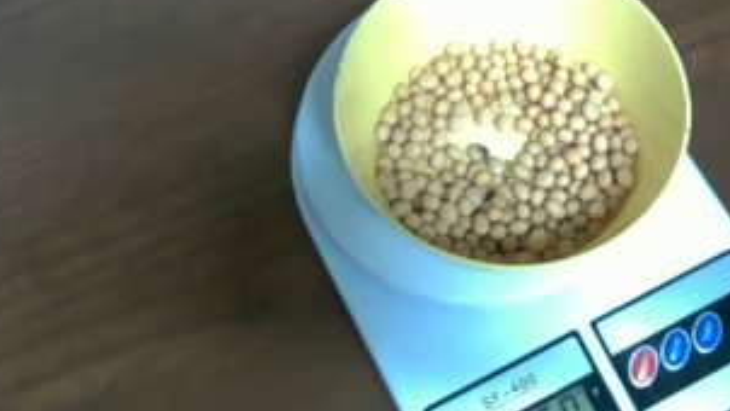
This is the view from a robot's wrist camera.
The flat white digital scale seen at x=390, y=337: more than 10 centimeters from the lens or not?
yes
The pale-yellow round bowl seen at x=658, y=61: more than 40 centimeters from the lens or not?
no
The point at x=354, y=105: more than 16 centimeters from the lens or not?
yes
The point at x=503, y=78: more than 45 centimeters from the lens or not?
no
The point at x=641, y=71: more than 70 centimeters from the lens or not?
no
The point at x=595, y=10: more than 10 centimeters from the lens or not?
yes
